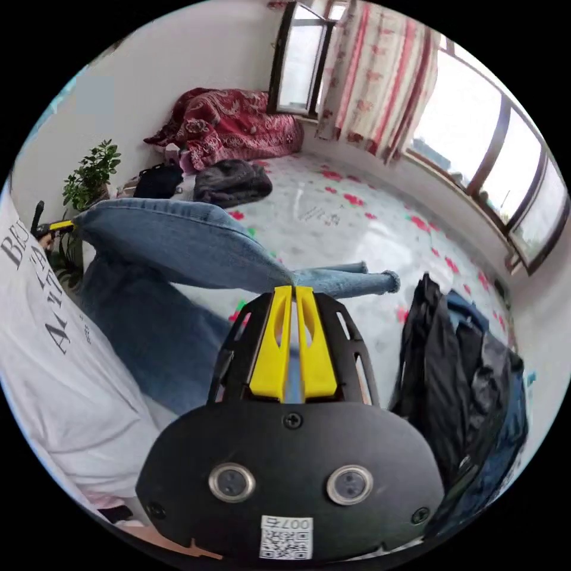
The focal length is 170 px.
From this vantage point, how far off is pixel (402,319) in inches? Reply in plain English. About 22.7 inches.
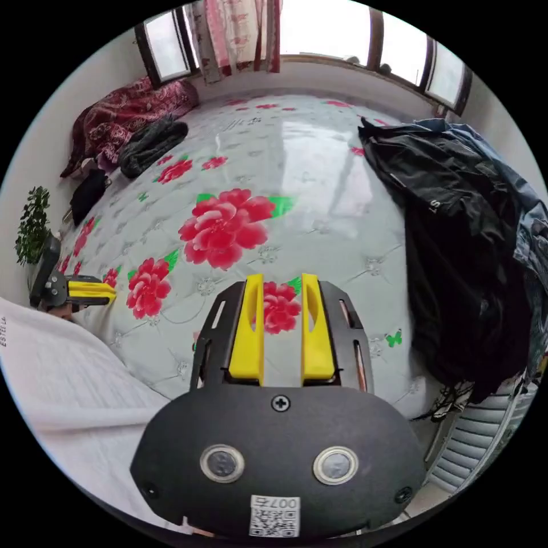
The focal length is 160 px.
From this vantage point, how far off is pixel (188,180) in inches? Reply in plain English. About 18.2 inches.
